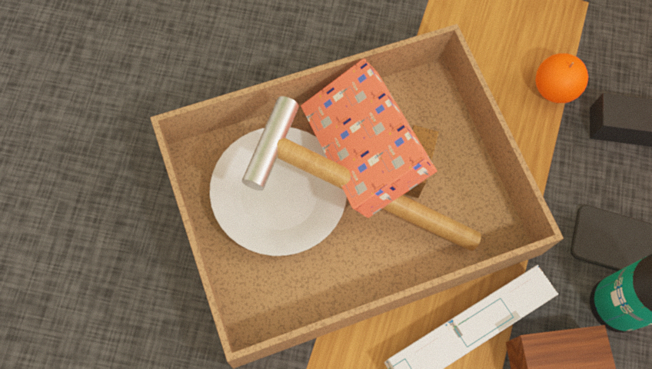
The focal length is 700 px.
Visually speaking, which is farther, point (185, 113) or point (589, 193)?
point (589, 193)

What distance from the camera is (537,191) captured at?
2.691 ft

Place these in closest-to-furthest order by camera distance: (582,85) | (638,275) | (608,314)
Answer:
(638,275) < (608,314) < (582,85)

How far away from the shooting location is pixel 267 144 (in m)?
0.788

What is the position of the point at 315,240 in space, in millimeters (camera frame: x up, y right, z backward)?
(-67, -12, -842)

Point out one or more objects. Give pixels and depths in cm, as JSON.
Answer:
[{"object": "hammer", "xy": [337, 175], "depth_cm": 80.9}, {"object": "box", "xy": [477, 324], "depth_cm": 80.0}, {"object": "plate", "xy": [282, 204], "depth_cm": 87.3}]

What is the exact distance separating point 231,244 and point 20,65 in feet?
1.238

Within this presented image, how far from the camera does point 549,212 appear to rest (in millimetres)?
812

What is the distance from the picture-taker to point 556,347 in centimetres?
77.5

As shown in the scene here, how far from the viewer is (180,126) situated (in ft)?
2.835

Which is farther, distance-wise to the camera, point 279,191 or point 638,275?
point 279,191

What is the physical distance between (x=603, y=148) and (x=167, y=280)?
23.06 inches

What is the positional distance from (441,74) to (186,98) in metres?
0.343

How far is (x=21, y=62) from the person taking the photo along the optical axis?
0.932 m

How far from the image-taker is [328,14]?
97.8 cm

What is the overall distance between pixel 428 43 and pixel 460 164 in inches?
6.30

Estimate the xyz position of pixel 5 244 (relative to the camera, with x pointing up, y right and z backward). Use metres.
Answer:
(-0.073, -0.386, -0.848)

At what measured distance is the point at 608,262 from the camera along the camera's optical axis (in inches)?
34.04
